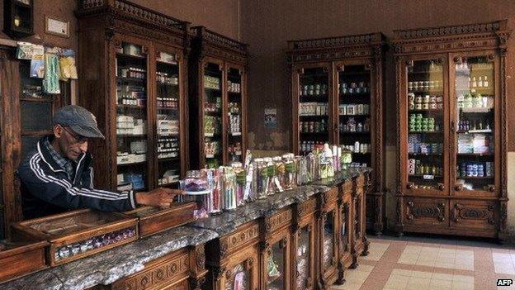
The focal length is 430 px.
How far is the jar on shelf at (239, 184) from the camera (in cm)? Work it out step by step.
Edge pixels: (235, 162), (241, 205)
Actual span ≈ 27.8 cm
Span in pixels = √((241 − 235)² + (205 − 162)²) = 43 px
Distance = focal length × actual span ÷ span in pixels = 430 × 27.8 ÷ 43 = 278.0 cm
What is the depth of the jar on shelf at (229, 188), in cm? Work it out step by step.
Edge pixels: (230, 166), (230, 210)
Actual span ≈ 26.1 cm
Span in pixels = 210 − 166 = 44 px
Distance = focal length × actual span ÷ span in pixels = 430 × 26.1 ÷ 44 = 255.1 cm
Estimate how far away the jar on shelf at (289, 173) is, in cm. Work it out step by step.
Edge pixels: (288, 153), (291, 189)
Actual span ≈ 28.8 cm
Span in pixels = √((291 − 288)² + (189 − 153)²) = 36 px
Distance = focal length × actual span ÷ span in pixels = 430 × 28.8 ÷ 36 = 344.0 cm
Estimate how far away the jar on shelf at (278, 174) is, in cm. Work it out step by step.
Edge pixels: (278, 156), (279, 192)
Actual span ≈ 27.7 cm
Span in pixels = √((279 − 278)² + (192 − 156)²) = 36 px
Distance = focal length × actual span ÷ span in pixels = 430 × 27.7 ÷ 36 = 330.9 cm
